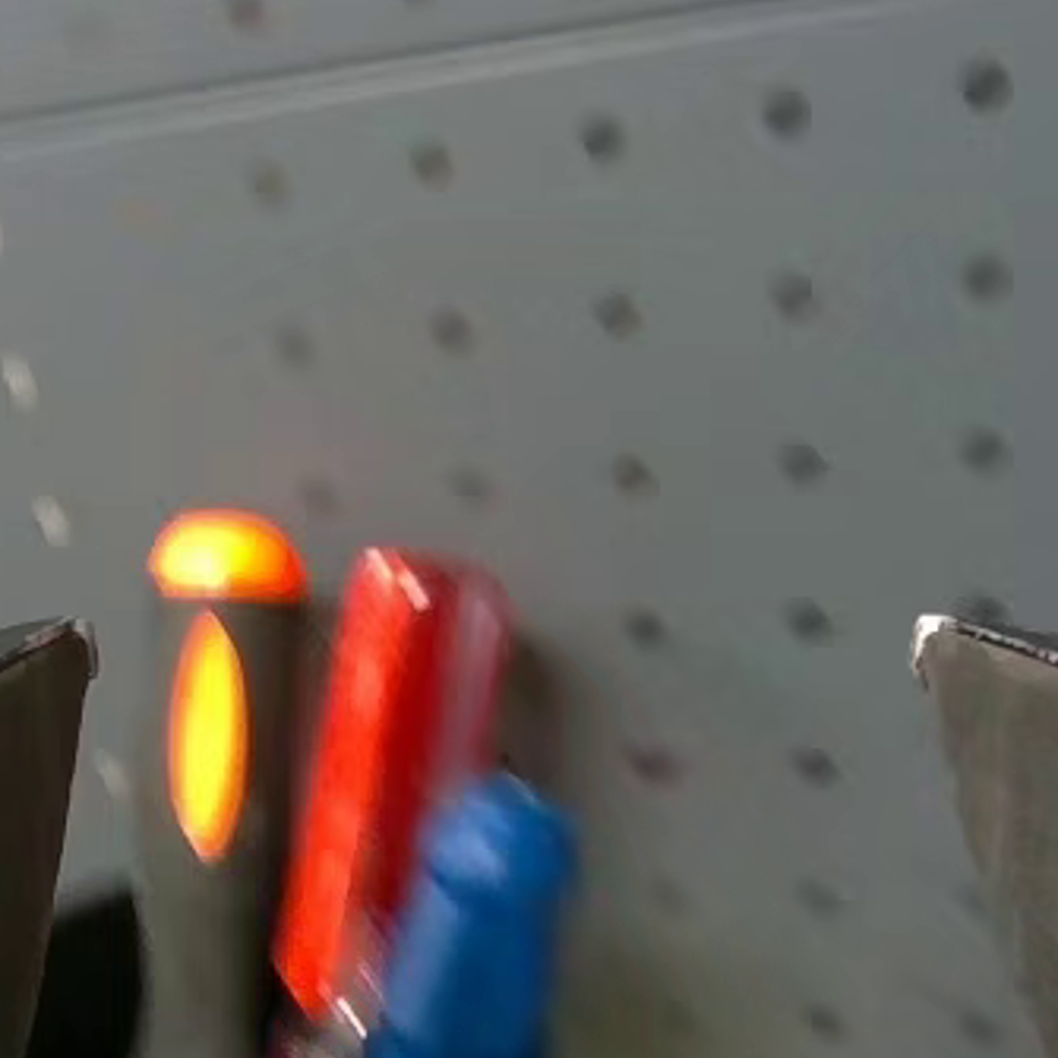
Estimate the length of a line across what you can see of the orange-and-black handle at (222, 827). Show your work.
Physical span ≈ 2.4 cm
Opposite edges: (136, 822), (287, 832)
Apparent span = √((287 - 136)² + (832 - 822)²) = 151 px
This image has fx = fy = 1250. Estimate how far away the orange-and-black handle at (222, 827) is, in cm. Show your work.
Depth = focal length × physical span / apparent span = 1250 × 2.4 / 151 = 19.9 cm
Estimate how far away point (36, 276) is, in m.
0.20
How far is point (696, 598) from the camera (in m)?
0.19
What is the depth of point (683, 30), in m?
0.16
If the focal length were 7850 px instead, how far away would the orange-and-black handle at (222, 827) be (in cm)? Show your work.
Depth = focal length × physical span / apparent span = 7850 × 2.4 / 151 = 124.8 cm
